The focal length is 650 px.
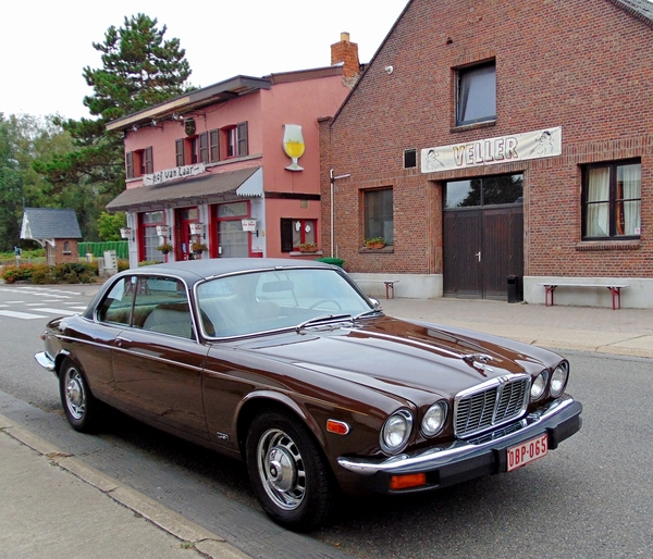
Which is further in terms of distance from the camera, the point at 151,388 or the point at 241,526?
the point at 151,388

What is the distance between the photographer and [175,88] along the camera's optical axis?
136ft

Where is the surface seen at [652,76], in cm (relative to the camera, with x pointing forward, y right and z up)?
(1347, 680, 424)

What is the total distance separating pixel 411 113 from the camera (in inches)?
709

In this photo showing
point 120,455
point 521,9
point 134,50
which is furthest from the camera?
point 134,50

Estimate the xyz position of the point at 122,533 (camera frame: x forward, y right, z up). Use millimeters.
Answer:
(3418, -1081, -1346)

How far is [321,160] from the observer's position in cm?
2141

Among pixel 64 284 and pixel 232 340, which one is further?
pixel 64 284

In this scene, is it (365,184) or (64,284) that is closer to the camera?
(365,184)

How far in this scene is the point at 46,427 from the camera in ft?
19.3

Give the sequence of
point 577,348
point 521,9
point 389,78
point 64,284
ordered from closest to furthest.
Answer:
point 577,348
point 521,9
point 389,78
point 64,284

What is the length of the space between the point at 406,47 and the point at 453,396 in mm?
16498

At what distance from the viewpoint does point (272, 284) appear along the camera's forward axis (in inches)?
185

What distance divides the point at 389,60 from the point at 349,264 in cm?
618

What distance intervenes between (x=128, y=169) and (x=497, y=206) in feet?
60.7

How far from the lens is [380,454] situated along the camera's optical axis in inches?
124

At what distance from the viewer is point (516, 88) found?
1561 cm

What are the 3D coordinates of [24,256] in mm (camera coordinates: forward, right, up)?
(57031, -26691, 2068)

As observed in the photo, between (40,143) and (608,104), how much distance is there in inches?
2597

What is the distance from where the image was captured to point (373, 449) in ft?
10.3

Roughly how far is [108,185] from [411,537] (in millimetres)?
42417

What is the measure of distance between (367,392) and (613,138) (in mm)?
12903

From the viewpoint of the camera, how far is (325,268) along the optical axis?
524cm
